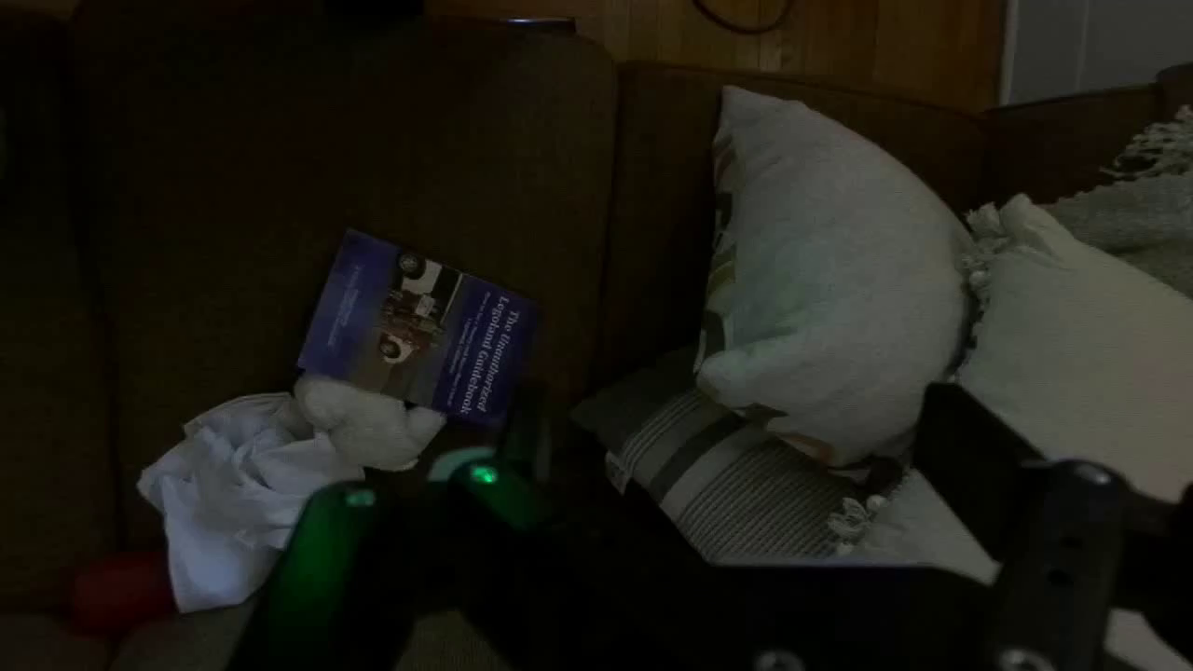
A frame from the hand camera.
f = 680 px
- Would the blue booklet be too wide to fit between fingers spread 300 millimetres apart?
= no
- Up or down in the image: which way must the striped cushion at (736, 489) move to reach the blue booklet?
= up
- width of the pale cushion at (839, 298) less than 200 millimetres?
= no
